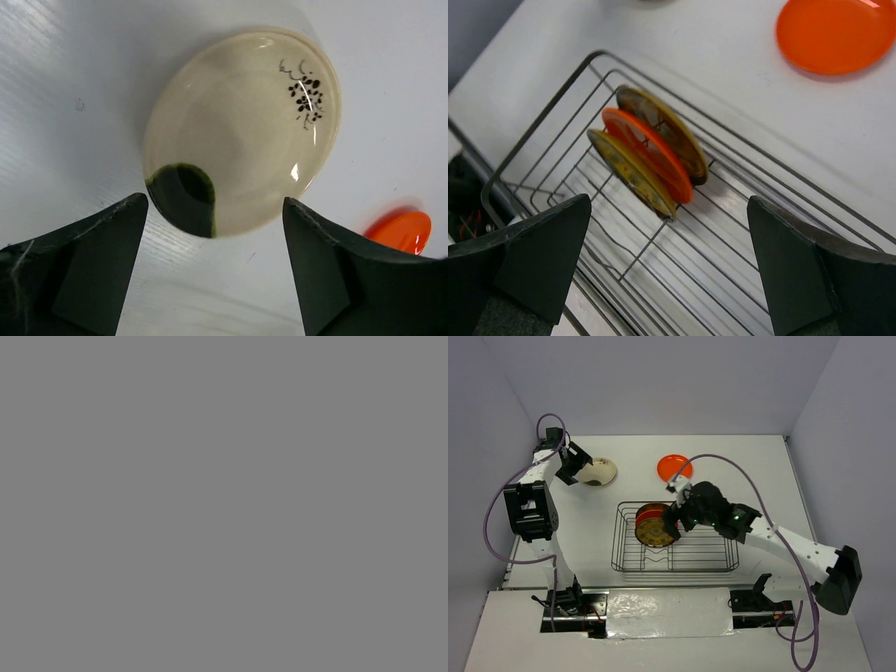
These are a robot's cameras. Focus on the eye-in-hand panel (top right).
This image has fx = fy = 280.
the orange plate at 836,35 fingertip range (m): 0.372
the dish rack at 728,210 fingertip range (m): 0.228
